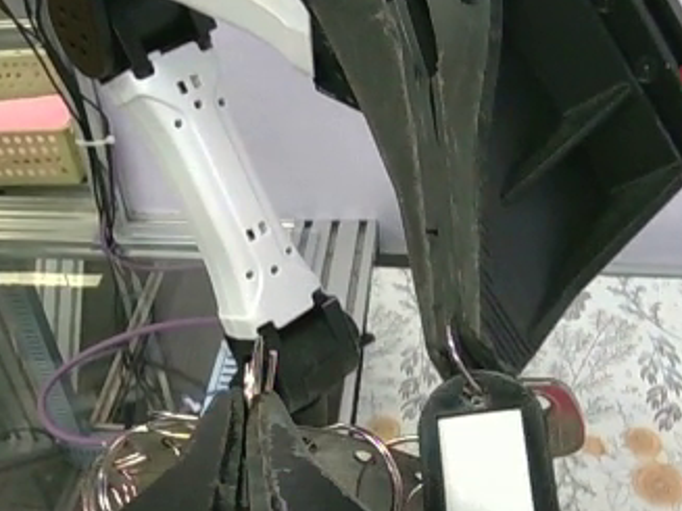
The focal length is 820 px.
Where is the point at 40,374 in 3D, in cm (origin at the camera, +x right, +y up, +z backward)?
(-28.7, -11.4, -75.1)

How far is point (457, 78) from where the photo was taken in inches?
6.64

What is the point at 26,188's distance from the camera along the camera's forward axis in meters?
0.999

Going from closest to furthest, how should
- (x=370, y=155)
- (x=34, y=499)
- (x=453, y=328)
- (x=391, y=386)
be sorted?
(x=453, y=328) → (x=34, y=499) → (x=391, y=386) → (x=370, y=155)

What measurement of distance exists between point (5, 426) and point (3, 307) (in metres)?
0.172

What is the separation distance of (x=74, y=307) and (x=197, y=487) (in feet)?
2.551

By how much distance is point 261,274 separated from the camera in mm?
545

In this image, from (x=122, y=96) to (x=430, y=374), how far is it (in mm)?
367

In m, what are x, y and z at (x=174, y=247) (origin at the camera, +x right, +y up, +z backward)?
(-0.185, 0.009, -0.892)

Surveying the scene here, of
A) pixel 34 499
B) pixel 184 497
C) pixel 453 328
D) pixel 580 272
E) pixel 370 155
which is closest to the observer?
pixel 184 497

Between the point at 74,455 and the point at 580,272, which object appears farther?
the point at 74,455

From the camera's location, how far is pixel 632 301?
790 mm

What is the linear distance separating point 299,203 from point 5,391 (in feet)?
1.202

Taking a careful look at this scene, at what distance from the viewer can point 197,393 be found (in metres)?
0.724

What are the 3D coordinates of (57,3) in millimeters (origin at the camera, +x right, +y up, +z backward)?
(-169, 150, -478)

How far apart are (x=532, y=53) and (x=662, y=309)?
2.127ft

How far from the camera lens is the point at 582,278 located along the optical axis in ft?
0.567

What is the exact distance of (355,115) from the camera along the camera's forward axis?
82.8 cm

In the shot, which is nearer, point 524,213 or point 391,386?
point 524,213

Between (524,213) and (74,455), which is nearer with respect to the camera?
(524,213)

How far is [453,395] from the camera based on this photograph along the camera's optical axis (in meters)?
0.143

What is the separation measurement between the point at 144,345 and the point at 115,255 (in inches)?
6.13

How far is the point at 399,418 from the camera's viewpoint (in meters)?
0.687
